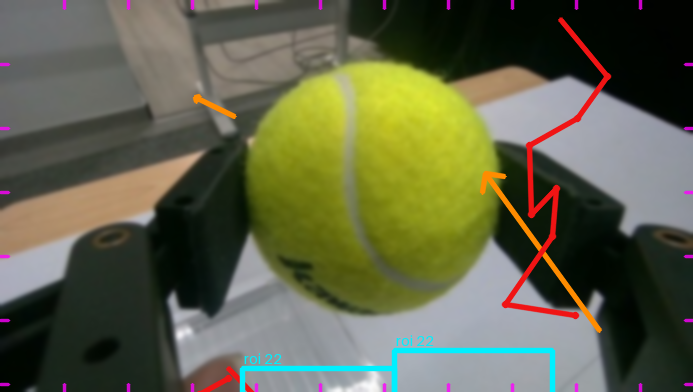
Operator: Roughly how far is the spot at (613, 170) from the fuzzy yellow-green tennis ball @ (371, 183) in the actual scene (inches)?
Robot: Roughly 18.2 inches.
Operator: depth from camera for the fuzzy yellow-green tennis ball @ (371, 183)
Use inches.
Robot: Estimated at 3.2 inches.
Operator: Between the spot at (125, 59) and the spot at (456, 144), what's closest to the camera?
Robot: The spot at (456, 144) is in front.
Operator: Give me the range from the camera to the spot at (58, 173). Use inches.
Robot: The camera is 54.0 inches from the spot at (58, 173).
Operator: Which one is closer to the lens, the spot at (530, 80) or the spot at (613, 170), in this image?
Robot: The spot at (613, 170) is the nearer one.
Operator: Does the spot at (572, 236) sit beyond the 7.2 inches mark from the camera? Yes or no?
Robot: No
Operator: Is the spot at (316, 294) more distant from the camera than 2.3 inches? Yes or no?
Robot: Yes
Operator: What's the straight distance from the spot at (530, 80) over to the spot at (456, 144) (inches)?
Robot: Approximately 25.8 inches.
